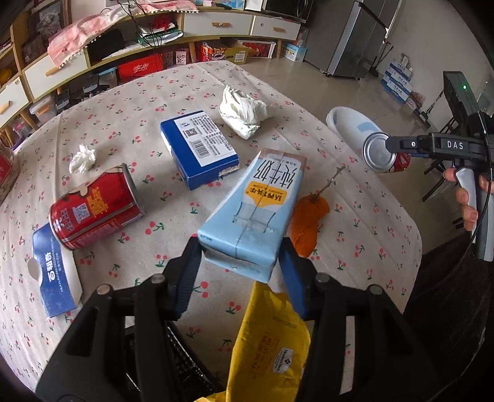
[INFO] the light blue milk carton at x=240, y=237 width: 4.4 centimeters.
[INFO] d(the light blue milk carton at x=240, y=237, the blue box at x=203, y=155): 10.7 centimeters.
